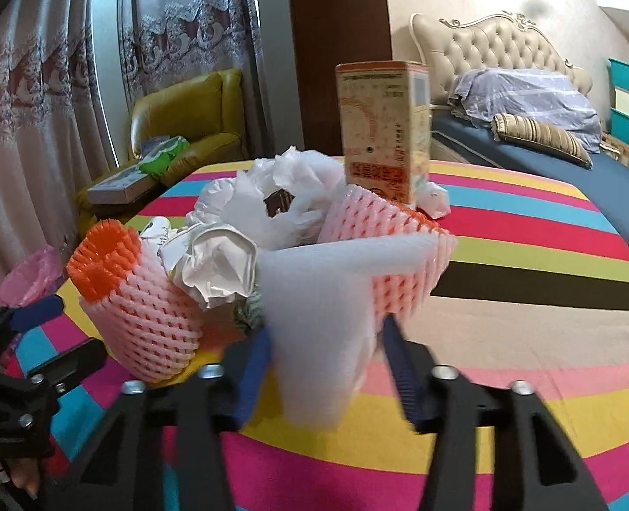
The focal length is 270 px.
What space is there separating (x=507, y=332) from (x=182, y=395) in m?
0.195

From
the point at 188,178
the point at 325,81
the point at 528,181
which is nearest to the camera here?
the point at 528,181

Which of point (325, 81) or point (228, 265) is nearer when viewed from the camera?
point (228, 265)

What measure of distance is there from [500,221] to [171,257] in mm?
320

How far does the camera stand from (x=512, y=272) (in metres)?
0.191

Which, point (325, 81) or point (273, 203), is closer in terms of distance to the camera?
point (273, 203)

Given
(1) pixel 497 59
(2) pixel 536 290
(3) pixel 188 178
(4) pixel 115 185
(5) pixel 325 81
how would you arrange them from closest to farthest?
1. (2) pixel 536 290
2. (3) pixel 188 178
3. (5) pixel 325 81
4. (4) pixel 115 185
5. (1) pixel 497 59

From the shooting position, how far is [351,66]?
0.142 m

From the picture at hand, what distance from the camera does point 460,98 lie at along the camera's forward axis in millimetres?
1265

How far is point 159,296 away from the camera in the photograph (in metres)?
0.141

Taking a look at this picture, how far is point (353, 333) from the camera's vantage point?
112mm

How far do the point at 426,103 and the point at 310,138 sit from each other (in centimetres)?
63.1

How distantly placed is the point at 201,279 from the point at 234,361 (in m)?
0.078

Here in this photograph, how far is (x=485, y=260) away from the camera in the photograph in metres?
0.208

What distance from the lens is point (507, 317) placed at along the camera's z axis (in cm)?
15.9

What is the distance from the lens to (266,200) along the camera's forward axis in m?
0.231

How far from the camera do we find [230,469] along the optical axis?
0.108 meters

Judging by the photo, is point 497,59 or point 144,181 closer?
point 144,181

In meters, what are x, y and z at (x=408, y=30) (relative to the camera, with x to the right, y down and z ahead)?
(0.609, -1.522, 1.261)

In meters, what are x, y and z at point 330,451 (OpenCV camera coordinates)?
(0.007, 0.102, 0.115)

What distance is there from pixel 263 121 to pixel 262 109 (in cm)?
8.0

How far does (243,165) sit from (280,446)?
48.4 cm

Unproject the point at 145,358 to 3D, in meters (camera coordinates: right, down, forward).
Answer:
(-0.110, 0.066, 0.140)
